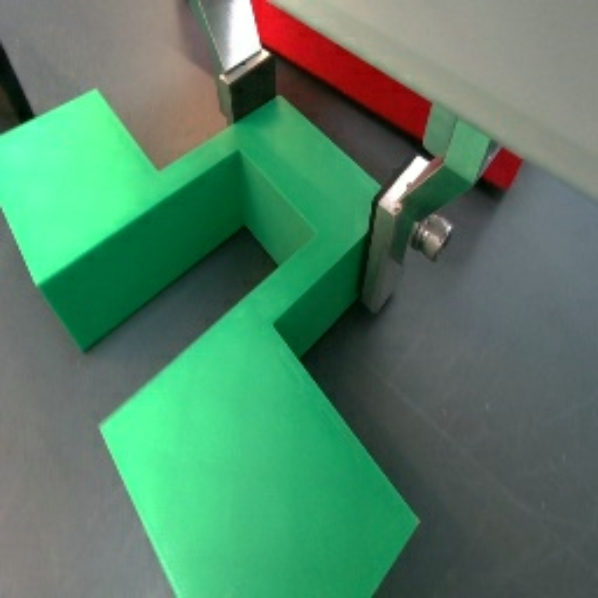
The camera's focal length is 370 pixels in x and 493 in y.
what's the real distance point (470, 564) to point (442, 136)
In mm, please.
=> approx 92 millimetres
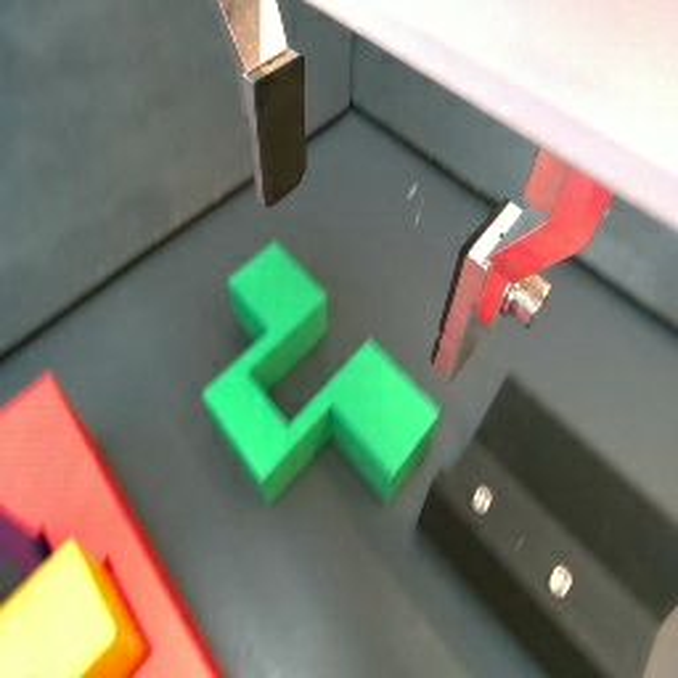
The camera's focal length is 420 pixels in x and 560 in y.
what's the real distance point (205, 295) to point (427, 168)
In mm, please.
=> approx 241 millimetres
